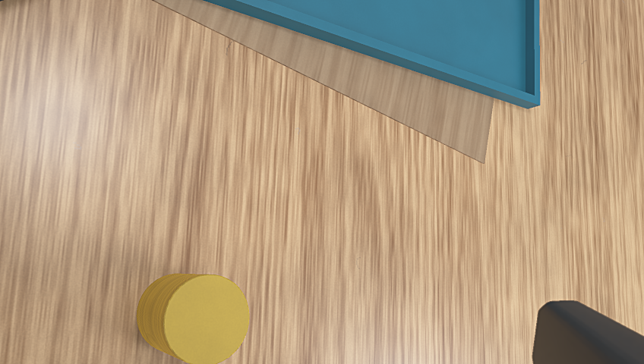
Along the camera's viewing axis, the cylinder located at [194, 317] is 0.209 m out.
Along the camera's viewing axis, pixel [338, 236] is 0.298 m out.
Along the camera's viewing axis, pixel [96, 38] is 0.245 m out.
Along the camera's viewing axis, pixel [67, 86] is 0.236 m out.
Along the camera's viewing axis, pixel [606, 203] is 0.429 m out.
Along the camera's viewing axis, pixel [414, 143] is 0.334 m out.
